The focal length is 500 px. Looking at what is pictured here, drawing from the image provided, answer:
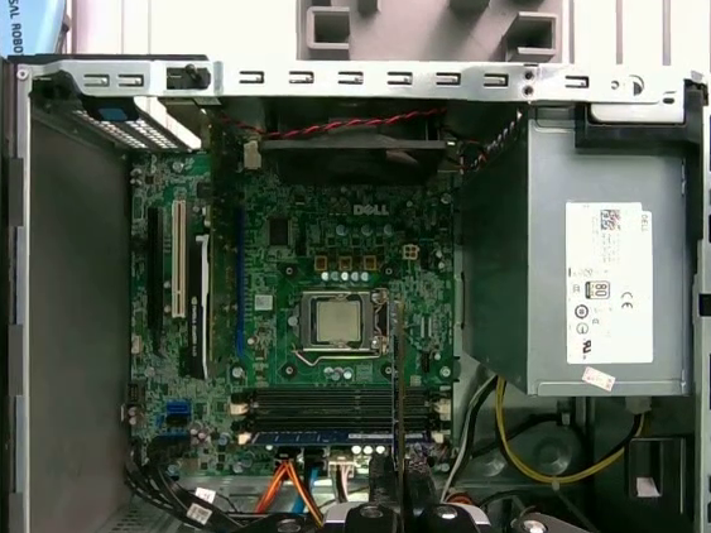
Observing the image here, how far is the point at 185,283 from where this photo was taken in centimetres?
36.4

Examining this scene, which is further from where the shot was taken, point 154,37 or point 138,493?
point 154,37

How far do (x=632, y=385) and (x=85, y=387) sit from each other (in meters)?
0.318

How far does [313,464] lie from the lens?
1.165ft

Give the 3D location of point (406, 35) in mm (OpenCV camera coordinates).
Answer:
(40, -181, 394)

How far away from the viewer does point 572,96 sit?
0.227 m

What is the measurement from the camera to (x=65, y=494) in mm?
295

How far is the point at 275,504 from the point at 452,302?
0.192m

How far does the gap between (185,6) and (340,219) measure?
20.9 centimetres

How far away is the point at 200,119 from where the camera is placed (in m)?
0.299

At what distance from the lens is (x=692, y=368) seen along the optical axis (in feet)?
0.770

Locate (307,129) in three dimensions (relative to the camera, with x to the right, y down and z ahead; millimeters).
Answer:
(-22, -63, 234)

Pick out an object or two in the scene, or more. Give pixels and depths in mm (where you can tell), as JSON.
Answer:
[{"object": "grey power supply", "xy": [597, 275], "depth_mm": 237}, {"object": "ram", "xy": [399, 389]}]

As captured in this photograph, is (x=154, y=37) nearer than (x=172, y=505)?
No

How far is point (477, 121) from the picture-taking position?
10.68 inches

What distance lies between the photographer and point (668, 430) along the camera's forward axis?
10.28 inches

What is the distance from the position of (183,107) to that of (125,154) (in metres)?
0.125
